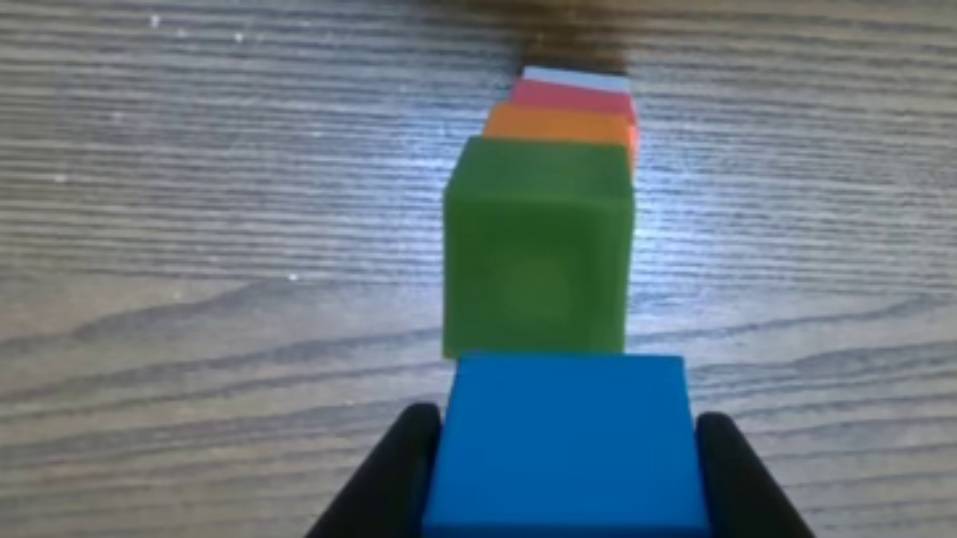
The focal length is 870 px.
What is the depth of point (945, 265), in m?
0.23
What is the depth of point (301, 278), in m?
0.23
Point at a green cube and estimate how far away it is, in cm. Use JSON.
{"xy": [544, 249], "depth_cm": 12.4}
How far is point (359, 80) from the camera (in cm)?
21.6
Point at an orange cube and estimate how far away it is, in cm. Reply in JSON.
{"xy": [568, 122], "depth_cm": 15.5}
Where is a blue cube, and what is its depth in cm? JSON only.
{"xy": [568, 497], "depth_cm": 7.8}
